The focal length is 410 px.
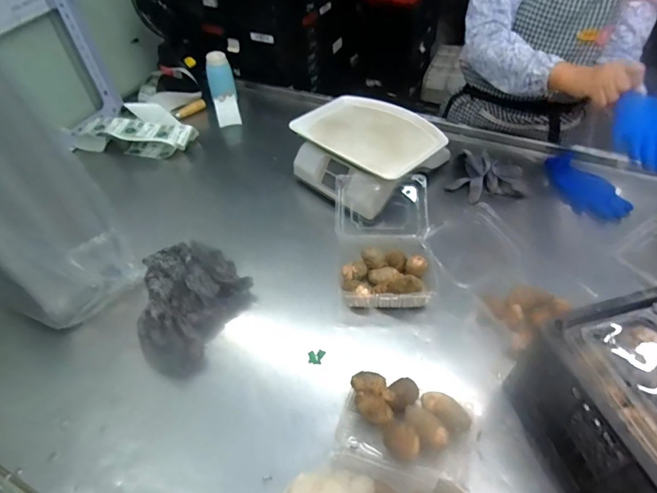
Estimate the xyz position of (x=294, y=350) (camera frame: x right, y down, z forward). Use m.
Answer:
(-0.054, 0.166, 0.652)

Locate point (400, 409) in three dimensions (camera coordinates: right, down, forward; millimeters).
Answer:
(97, 220, 556)

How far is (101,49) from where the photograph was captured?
1.122 m

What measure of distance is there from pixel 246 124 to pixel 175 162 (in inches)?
8.65

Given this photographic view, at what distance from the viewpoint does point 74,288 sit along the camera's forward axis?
636mm

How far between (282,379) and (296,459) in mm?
116

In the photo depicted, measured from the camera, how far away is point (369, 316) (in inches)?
27.63

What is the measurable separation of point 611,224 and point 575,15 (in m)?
0.419

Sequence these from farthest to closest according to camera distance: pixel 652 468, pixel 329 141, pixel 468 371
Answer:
pixel 329 141, pixel 468 371, pixel 652 468

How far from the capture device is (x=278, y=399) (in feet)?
1.966

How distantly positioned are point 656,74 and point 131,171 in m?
1.820

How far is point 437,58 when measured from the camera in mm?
1757

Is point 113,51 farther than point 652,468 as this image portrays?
Yes

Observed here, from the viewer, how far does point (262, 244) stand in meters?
0.792

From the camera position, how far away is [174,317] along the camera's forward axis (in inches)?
25.64

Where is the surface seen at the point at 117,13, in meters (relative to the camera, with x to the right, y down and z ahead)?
(-0.626, -0.692, 1.221)

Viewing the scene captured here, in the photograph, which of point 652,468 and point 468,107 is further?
point 468,107

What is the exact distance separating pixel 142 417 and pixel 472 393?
474 mm

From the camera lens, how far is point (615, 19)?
31.72 inches

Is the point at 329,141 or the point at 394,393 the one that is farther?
the point at 329,141

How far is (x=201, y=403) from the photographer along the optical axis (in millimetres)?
597

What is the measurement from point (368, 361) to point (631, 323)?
0.349 meters

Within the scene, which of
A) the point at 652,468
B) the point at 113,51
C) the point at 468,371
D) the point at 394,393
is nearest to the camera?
the point at 652,468
